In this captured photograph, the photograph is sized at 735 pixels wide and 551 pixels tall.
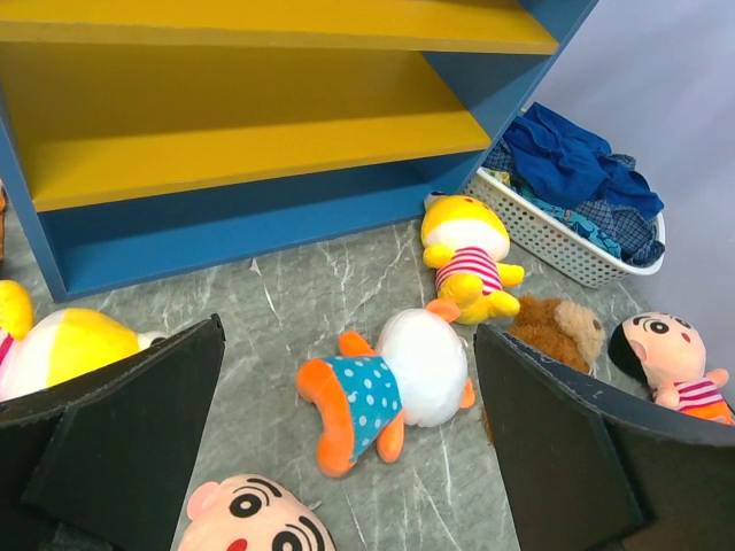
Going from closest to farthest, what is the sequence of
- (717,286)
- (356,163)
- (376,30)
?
(376,30) < (356,163) < (717,286)

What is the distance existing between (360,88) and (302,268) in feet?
0.733

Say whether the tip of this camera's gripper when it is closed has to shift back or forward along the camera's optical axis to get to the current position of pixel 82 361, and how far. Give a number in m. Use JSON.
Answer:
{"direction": "forward", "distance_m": 0.176}

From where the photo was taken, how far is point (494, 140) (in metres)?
0.573

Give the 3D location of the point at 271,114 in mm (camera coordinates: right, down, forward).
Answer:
(-96, -166, 454)

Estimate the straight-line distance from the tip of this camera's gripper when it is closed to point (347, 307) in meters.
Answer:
0.384

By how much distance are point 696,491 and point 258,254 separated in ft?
1.650

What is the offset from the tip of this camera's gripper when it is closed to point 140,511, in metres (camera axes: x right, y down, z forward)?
(-0.043, 0.033, -0.053)

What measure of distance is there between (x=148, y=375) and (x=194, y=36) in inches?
10.07

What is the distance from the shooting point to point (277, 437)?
42.5 centimetres

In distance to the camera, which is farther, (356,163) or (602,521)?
(356,163)

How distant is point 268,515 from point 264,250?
0.976 ft

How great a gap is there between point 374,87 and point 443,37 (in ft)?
0.566

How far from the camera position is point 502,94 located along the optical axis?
0.542 meters

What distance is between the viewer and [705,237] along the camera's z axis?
69.4 centimetres

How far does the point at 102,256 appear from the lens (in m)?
0.452

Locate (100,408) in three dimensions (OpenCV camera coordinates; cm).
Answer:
(-4.9, 2.4, 8.2)

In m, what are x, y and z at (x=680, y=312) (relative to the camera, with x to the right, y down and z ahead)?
(0.528, 0.058, 0.746)

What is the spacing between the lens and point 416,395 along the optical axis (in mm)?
427

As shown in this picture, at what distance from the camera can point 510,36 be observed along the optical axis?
0.435 meters

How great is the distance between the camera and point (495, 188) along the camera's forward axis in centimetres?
62.7

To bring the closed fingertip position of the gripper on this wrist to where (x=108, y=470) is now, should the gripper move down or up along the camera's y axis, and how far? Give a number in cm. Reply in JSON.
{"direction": "down", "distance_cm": 1.9}

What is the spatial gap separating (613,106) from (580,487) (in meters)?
0.867

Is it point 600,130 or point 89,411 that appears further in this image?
point 600,130

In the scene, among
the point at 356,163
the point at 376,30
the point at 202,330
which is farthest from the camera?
the point at 356,163

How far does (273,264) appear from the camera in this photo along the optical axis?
0.530m
